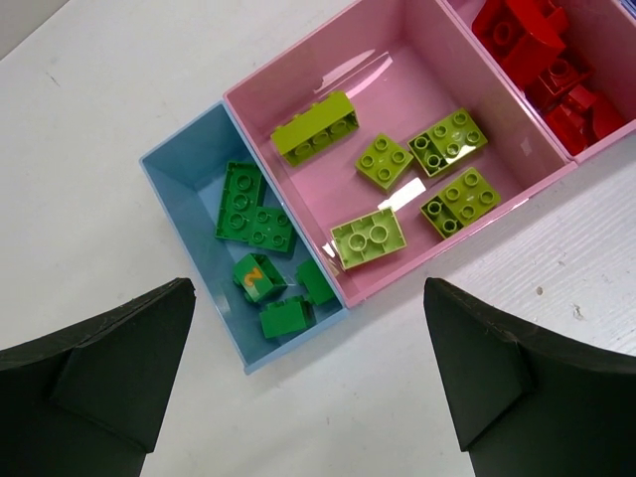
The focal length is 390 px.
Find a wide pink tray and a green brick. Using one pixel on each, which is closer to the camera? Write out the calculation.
Wide pink tray: pixel (409, 64), depth ~ 30.7 cm
Green brick: pixel (374, 236), depth ~ 27.8 cm
Depths: 27.8 < 30.7
Answer: green brick
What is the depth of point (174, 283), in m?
0.138
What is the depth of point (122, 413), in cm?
9.9
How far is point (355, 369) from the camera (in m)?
0.292
